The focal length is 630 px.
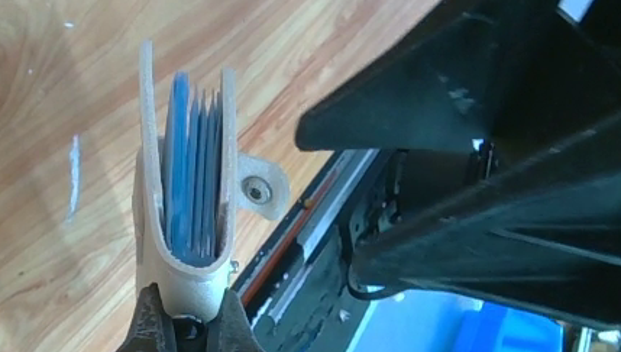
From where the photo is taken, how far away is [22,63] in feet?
0.654

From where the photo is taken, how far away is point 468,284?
0.179 meters

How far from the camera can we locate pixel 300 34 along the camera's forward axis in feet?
1.244

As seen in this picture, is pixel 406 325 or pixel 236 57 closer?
pixel 236 57

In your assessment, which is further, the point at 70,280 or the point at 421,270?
the point at 70,280

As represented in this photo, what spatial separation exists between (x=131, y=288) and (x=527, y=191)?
16.5cm

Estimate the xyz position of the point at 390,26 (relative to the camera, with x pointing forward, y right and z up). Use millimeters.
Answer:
(515, 59, 115)

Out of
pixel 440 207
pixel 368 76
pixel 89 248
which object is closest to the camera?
pixel 440 207

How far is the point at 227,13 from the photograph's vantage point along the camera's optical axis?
0.308m

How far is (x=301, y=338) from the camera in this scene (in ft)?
1.349

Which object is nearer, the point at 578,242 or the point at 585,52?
the point at 578,242

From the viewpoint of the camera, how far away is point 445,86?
216mm

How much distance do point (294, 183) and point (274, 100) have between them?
5.7 cm

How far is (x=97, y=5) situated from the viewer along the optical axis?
230 millimetres

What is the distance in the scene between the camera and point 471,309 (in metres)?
0.872

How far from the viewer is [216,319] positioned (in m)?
0.115

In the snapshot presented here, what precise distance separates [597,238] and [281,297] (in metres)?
0.235

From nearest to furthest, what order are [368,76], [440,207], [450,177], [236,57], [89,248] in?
[440,207] < [368,76] < [89,248] < [236,57] < [450,177]

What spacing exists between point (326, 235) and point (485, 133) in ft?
0.704

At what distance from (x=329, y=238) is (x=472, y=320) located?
0.448 meters

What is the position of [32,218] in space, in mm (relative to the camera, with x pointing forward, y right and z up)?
(207, -97, -14)

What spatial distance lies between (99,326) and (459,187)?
0.321 m

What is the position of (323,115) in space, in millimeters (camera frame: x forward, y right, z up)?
(207, 3, 19)
